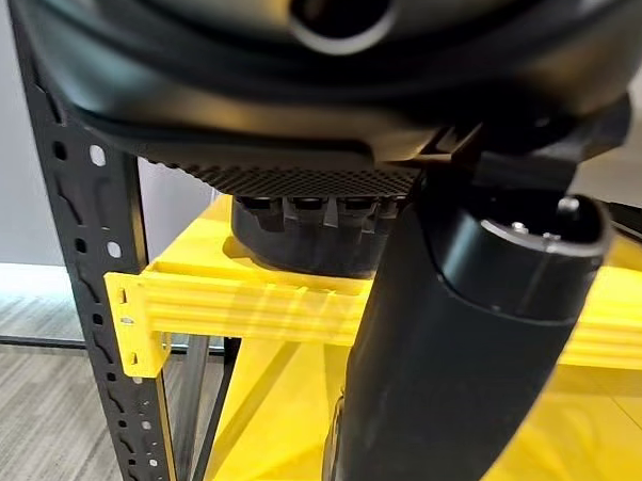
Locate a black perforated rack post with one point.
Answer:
(83, 256)

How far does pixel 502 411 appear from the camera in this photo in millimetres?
60

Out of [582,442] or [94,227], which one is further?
[582,442]

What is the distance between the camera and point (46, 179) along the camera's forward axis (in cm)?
23.6

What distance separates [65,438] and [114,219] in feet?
2.327

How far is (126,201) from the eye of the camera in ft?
0.780

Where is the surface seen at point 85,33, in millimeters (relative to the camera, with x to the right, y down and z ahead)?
(-30, -26, 44)

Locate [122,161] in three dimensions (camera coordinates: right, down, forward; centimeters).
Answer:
(-13.5, -5.3, 22.9)

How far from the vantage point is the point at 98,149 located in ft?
0.744

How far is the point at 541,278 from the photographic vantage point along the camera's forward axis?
0.050m

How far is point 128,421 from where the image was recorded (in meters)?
0.334

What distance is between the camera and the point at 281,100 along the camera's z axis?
5.0 centimetres

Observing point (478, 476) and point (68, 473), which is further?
point (68, 473)

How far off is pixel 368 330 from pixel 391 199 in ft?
0.119

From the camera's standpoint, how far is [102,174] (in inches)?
9.13

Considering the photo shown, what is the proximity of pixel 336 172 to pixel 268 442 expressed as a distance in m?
0.494

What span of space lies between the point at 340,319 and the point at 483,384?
20.8 centimetres

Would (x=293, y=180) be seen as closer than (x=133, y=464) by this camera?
Yes
